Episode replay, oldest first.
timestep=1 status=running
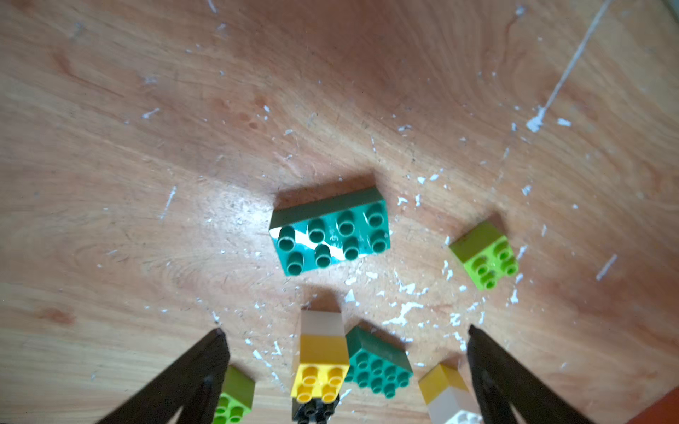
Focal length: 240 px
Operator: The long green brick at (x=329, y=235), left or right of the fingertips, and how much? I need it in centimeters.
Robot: 0.8 cm left or so.
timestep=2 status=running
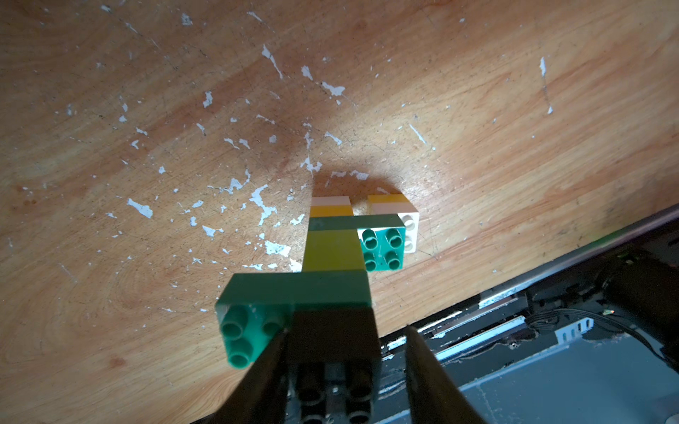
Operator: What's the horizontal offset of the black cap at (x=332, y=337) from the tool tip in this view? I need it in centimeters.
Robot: Looks like 0.4 cm left.
